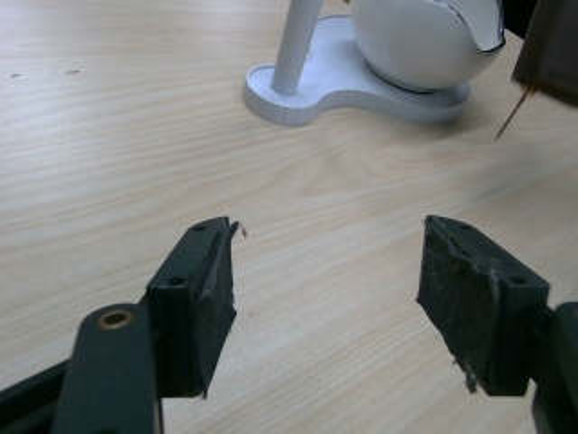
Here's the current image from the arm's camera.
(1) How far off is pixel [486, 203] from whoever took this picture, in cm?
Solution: 29.1 cm.
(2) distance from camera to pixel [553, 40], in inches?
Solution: 8.8 in.
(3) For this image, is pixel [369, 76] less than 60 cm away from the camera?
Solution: Yes.
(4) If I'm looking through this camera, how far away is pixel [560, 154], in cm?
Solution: 37.5 cm.
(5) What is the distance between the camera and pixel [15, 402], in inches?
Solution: 2.4 in.
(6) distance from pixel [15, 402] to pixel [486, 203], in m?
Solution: 0.302 m.
